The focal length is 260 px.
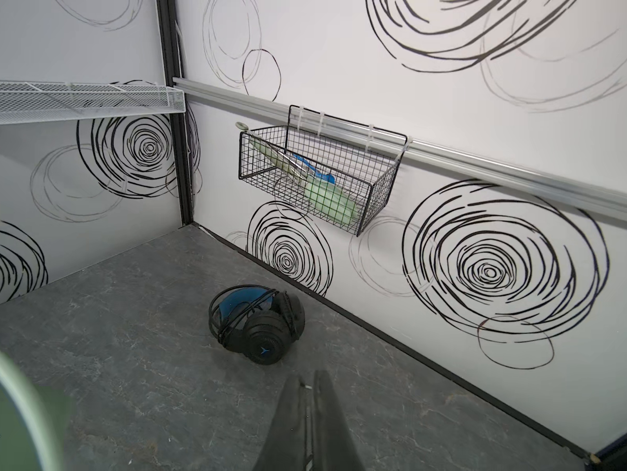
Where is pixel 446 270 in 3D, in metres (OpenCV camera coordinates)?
(0.279, 0.068, 0.561)

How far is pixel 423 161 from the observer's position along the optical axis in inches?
18.61

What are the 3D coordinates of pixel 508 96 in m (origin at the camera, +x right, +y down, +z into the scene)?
(0.296, -0.198, 0.408)

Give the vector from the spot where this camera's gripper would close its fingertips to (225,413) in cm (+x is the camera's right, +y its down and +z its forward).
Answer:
(-15.2, 24.1, 36.4)

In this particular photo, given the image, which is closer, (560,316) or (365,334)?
(560,316)

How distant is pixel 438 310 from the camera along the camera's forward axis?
1.963ft

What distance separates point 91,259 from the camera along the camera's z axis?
735 mm

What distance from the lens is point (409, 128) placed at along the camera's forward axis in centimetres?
49.4

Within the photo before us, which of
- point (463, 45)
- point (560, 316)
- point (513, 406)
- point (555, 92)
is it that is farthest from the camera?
point (513, 406)

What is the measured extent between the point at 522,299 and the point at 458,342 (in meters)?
0.160

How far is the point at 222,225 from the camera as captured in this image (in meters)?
0.906

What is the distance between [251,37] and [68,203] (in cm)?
59.6

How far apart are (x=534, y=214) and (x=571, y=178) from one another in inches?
2.59

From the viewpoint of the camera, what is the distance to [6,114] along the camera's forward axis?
463 mm

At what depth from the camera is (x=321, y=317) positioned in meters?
0.670

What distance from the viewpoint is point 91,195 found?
2.249ft

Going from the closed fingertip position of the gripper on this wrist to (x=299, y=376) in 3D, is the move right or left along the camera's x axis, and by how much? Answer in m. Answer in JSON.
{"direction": "left", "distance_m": 0.027}

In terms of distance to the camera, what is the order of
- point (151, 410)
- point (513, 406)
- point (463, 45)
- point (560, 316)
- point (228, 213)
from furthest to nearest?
point (228, 213), point (513, 406), point (560, 316), point (151, 410), point (463, 45)

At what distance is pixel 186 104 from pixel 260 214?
39.8 centimetres

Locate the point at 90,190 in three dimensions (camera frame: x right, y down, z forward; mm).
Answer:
(-593, -111, 680)

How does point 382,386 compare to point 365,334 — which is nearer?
point 382,386

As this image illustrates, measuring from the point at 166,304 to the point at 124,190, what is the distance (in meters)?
0.364

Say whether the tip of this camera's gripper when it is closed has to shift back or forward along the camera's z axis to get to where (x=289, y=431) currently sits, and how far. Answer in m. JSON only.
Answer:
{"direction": "back", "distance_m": 0.029}

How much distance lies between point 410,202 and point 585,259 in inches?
11.12

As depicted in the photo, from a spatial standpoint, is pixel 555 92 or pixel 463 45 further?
pixel 463 45

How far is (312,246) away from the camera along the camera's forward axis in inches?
28.98

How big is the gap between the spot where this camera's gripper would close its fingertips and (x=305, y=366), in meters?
0.505
